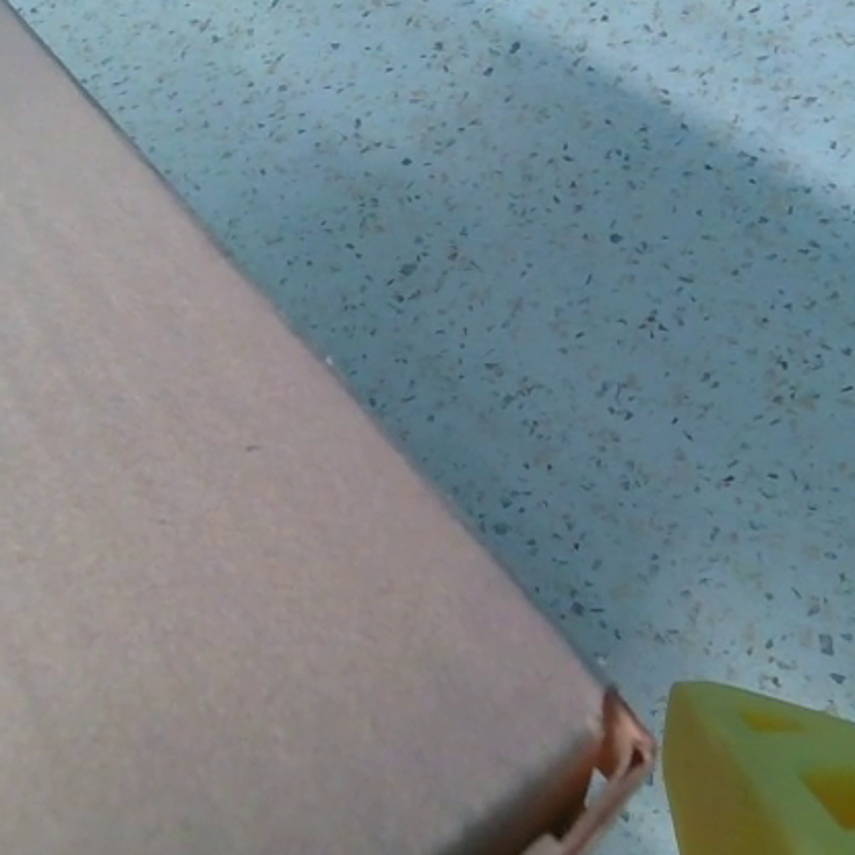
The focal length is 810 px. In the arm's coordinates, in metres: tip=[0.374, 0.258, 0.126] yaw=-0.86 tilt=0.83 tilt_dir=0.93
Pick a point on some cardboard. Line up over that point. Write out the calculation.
Cardboard: pixel (283, 707)
Where the gripper would land: (583, 716)
Offset right in the image ≈ -0.009 m
Offset up in the image ≈ 0.001 m
Image right, in the arm's axes = (cos(yaw), sin(yaw)) = (cos(-0.86), sin(-0.86)) = (0.652, -0.758)
Image up, in the arm's axes = (-sin(yaw), cos(yaw)) = (0.758, 0.652)
Move = offset right × image right + offset up × image up = -0.009 × (0.652, -0.758) + 0.001 × (0.758, 0.652) = (-0.005, 0.007) m
New position = tip + move = (0.374, 0.258) + (-0.005, 0.007) = (0.369, 0.265) m
Length of the move = √((-0.005)² + 0.007²) = 0.009 m
Lined up to begin with (within 0.02 m)? 0.009 < 0.02, so yes
